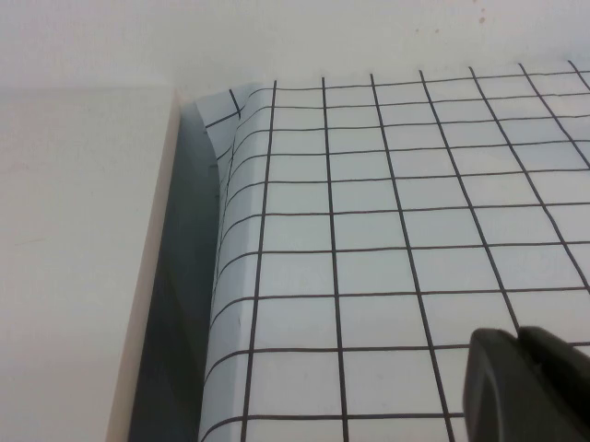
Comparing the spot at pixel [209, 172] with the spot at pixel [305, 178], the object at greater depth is the spot at pixel [209, 172].
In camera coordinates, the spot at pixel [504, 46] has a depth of 58.6 centimetres.
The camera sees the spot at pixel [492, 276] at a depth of 35.6 centimetres.
